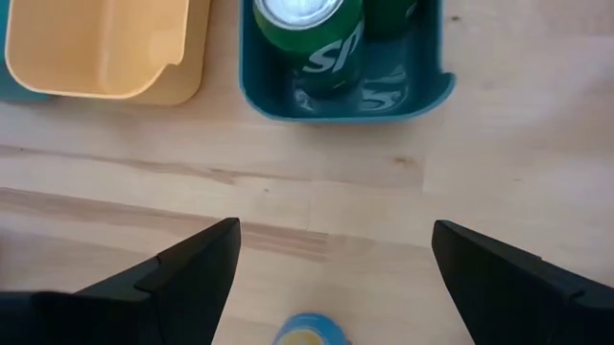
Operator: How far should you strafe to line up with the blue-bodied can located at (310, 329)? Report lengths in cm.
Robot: 0.9 cm left
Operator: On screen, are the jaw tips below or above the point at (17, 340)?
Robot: above
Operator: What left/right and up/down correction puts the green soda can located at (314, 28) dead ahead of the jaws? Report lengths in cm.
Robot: 0.8 cm left, then 7.0 cm up
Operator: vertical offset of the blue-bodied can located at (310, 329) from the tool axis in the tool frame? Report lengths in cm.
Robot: 14.6 cm down
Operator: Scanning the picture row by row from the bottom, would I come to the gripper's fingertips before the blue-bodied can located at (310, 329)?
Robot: no
